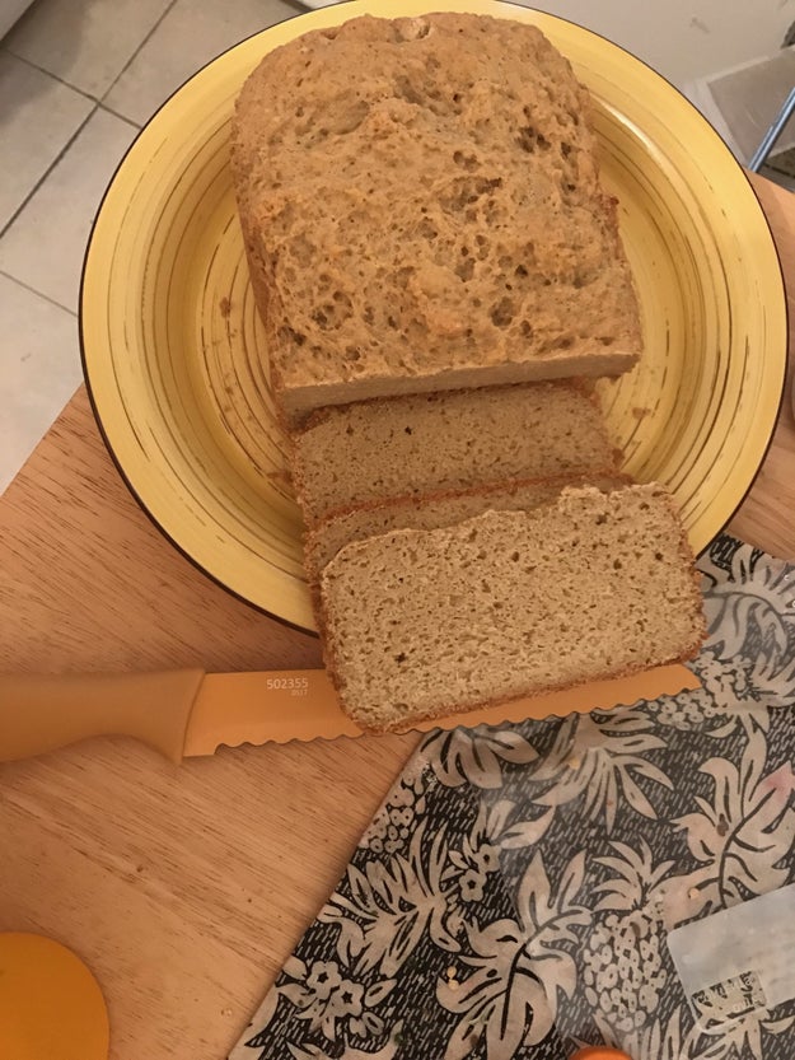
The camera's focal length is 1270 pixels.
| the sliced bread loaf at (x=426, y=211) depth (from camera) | 446mm. |
